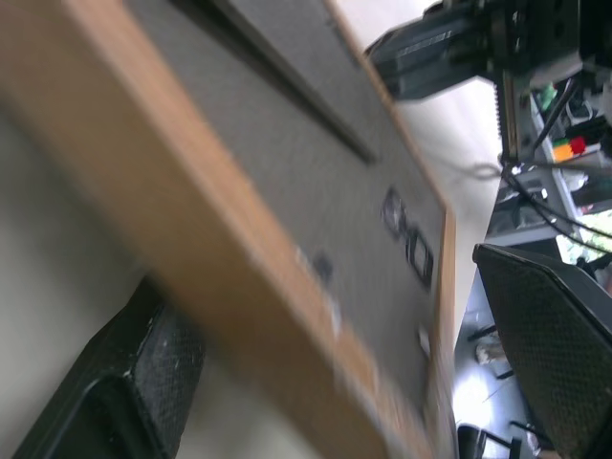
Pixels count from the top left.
Along the camera's viewing axis, the spot at <356, 241> is nine centimetres out.
Along the camera's viewing axis, the spot at <378, 328> is eight centimetres out.
Along the camera's viewing axis, the spot at <353, 72> is thirteen centimetres out.
Along the camera's viewing axis, the spot at <262, 30> is nine centimetres out.
Along the camera's viewing axis, the spot at <401, 58> is sixteen centimetres out.
